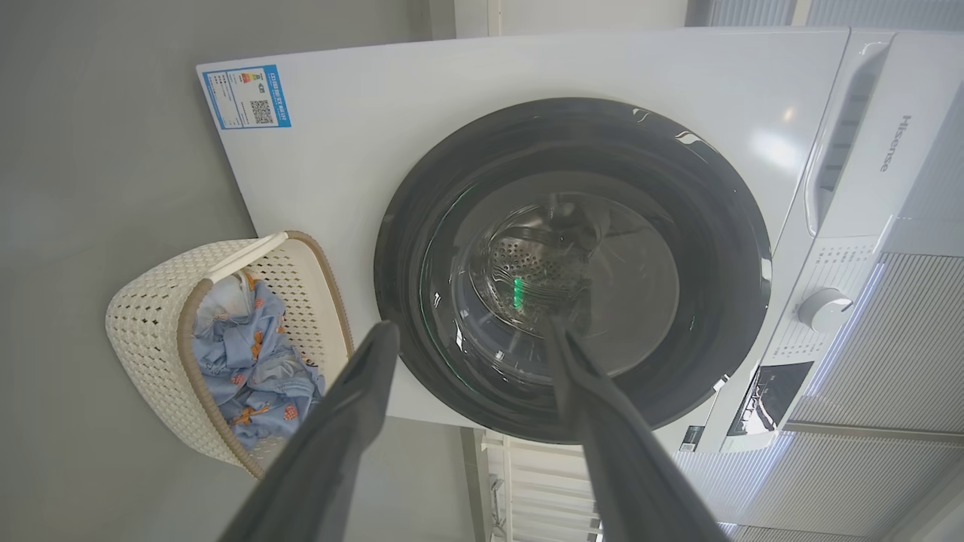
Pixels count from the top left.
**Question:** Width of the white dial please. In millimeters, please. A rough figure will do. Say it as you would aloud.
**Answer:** fifty millimetres

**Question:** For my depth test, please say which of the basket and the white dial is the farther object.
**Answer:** the white dial

